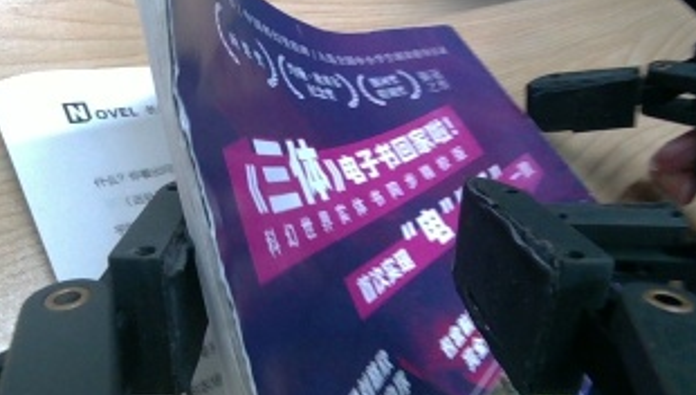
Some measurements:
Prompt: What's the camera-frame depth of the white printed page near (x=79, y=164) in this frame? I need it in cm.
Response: 12 cm.

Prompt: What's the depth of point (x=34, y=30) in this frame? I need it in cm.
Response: 14 cm.

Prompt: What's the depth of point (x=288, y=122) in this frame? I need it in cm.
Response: 14 cm.

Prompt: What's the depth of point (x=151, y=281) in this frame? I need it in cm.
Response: 7 cm.

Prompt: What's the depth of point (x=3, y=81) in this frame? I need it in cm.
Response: 12 cm.

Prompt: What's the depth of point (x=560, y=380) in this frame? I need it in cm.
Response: 8 cm.

